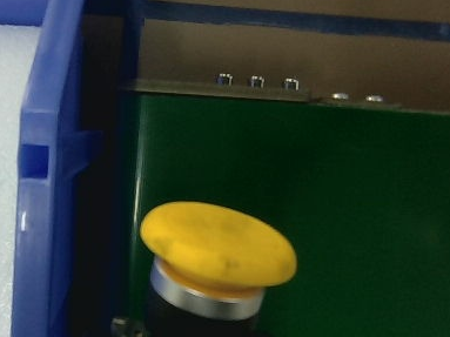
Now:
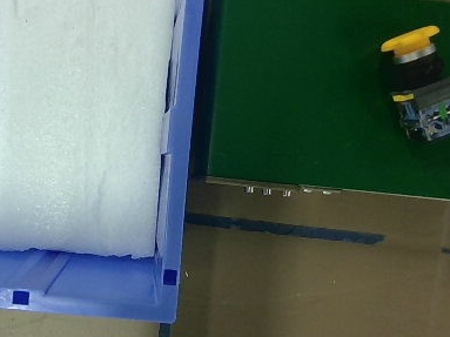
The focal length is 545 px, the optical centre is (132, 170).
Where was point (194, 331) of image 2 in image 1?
out of view
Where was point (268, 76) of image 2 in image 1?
hidden
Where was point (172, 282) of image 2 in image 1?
out of view
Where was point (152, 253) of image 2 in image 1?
out of view
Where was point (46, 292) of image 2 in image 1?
out of view
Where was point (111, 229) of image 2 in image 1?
out of view
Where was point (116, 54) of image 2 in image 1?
out of view
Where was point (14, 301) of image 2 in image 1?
out of view
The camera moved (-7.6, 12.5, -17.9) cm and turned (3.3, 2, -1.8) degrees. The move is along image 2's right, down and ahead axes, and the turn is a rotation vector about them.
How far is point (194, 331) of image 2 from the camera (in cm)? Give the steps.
Match in image 1: out of view, so can't triangulate
Estimated depth: about 49.1 cm
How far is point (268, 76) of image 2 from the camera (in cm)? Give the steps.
Match in image 1: hidden, so can't triangulate
Estimated depth: about 41.2 cm
